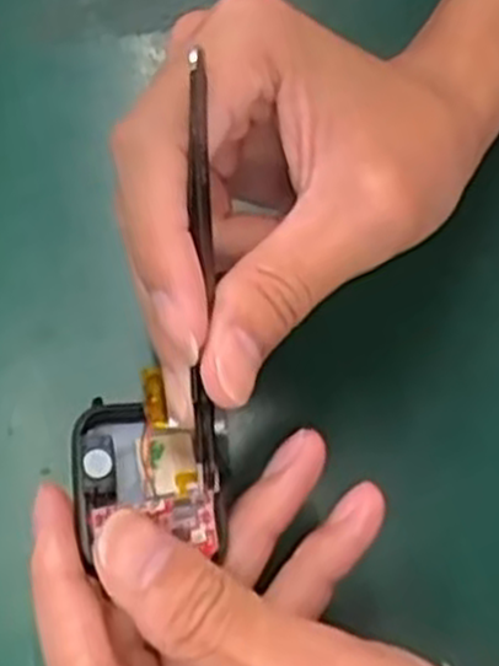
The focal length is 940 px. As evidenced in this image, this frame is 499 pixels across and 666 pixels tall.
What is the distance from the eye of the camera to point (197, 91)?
0.217 m

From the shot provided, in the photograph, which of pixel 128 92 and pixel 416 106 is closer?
pixel 416 106

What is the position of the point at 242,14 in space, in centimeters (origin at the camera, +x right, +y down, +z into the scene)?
(-0.1, -8.1, 23.0)

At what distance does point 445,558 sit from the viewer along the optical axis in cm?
30.5

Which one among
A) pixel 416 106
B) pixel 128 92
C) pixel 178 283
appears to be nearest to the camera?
pixel 178 283

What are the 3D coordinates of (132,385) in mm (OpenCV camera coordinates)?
(-39, 16, 317)

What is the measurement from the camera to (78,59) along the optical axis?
14.60 inches

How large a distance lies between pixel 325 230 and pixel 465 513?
11.7 cm

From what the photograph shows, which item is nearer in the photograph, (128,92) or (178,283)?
(178,283)

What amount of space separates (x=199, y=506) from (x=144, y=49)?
0.205 m

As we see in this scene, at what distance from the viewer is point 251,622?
0.727ft

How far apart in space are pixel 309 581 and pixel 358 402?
0.085 meters

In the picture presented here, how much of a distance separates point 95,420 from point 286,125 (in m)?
0.094

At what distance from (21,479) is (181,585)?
0.329ft

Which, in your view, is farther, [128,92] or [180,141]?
[128,92]

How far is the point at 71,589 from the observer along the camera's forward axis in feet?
0.748

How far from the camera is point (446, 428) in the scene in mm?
319

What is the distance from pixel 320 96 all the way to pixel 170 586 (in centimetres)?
12.4

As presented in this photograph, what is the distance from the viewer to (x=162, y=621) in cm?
22.4

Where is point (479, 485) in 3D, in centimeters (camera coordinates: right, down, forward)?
(7.0, 4.5, 31.1)

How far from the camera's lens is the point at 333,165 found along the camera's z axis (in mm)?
241

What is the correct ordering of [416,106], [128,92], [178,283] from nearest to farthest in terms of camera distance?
[178,283] → [416,106] → [128,92]

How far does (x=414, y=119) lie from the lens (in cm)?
25.3
